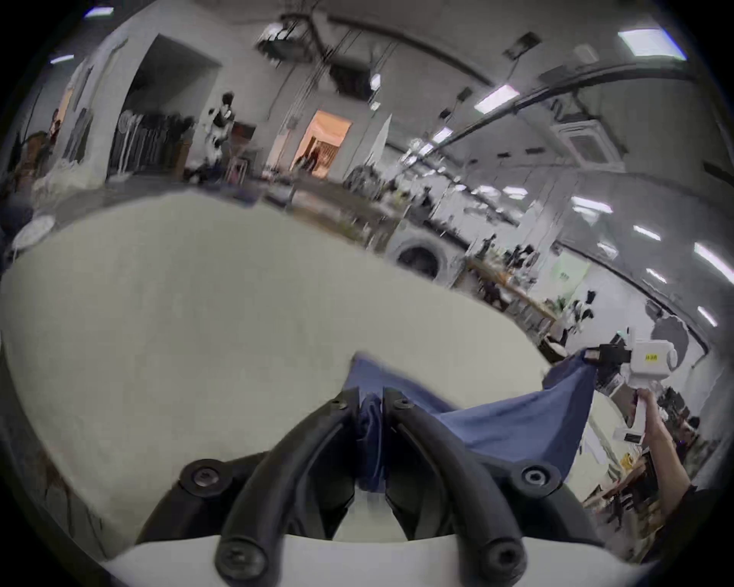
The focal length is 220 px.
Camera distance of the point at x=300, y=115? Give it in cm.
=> 465.5 cm
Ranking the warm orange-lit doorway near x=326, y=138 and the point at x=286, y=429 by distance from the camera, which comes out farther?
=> the warm orange-lit doorway near x=326, y=138
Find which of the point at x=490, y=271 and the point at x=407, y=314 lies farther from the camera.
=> the point at x=490, y=271
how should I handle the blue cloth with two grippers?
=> Keep a light grip at both ends and move the grippers together so it doesn't get yanked loose.
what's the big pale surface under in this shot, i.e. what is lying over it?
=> a blue cloth
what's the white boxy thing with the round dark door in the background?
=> a front-loading washing machine
